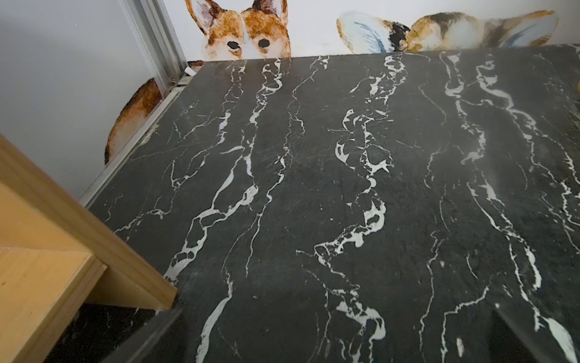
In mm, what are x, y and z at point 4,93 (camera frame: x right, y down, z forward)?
(-237, -72, 304)

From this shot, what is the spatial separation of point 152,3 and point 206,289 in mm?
388

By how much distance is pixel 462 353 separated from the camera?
16.5cm

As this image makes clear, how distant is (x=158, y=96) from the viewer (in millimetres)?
501

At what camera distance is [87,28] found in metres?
0.380

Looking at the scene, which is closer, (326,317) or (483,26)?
(326,317)

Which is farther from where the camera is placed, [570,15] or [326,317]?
[570,15]

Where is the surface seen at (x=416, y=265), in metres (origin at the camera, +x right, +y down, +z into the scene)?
(0.082, 0.050, 0.201)

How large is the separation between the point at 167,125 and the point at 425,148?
271 millimetres

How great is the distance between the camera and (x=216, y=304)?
21.6 cm

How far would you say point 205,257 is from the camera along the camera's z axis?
241 millimetres

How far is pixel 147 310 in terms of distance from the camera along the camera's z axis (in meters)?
0.222

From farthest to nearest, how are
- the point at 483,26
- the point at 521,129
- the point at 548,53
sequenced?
the point at 483,26
the point at 548,53
the point at 521,129

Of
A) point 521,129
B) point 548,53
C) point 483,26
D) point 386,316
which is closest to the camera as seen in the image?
point 386,316

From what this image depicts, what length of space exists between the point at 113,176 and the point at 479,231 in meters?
0.315

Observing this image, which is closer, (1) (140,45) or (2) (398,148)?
(2) (398,148)

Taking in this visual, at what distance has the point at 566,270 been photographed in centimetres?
17.7

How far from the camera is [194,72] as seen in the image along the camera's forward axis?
0.487 m

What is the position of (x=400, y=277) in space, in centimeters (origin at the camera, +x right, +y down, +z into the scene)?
(7.0, 5.6, 19.9)

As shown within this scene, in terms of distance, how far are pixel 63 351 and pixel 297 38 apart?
15.40 inches

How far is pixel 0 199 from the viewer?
139mm

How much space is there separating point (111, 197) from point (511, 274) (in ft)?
1.031

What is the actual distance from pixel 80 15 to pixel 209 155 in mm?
214
